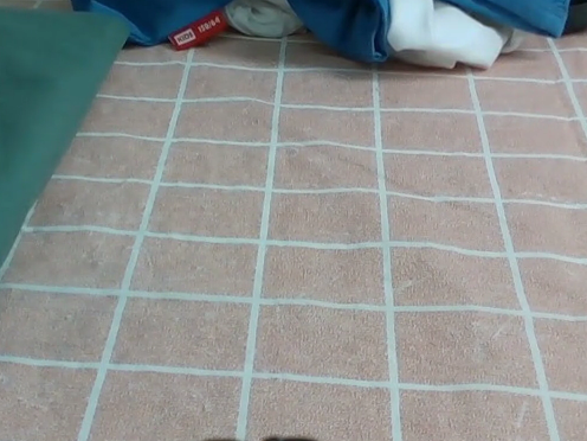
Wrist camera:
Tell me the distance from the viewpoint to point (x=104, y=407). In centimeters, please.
33.1
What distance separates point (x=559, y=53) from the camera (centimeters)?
57.7
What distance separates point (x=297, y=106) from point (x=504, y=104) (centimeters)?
10.0
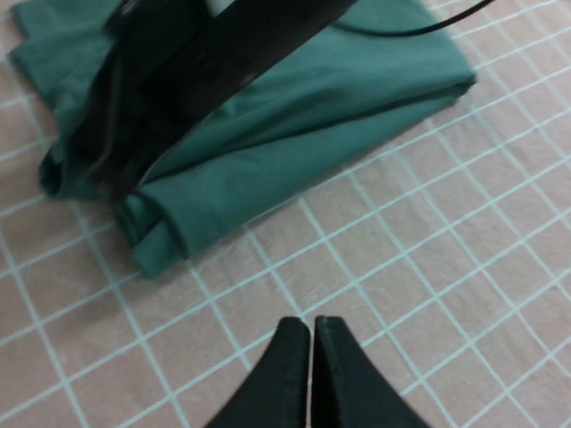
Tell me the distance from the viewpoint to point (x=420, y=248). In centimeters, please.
40.8
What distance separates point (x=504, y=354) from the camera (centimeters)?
37.8
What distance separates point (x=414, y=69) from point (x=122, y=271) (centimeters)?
28.0
